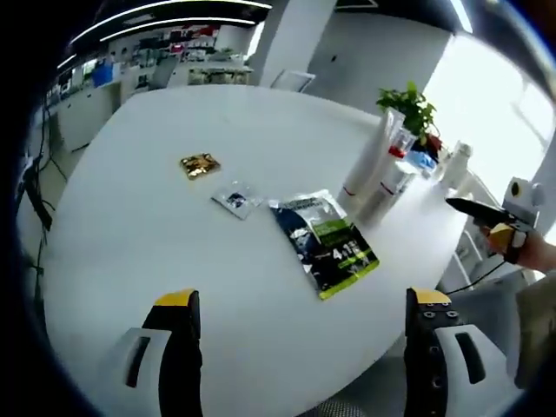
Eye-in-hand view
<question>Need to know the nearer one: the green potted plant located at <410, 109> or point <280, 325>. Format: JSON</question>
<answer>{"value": "point <280, 325>"}</answer>
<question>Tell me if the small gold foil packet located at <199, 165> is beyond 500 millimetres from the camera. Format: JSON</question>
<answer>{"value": false}</answer>
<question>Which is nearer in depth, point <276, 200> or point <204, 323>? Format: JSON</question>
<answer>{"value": "point <204, 323>"}</answer>
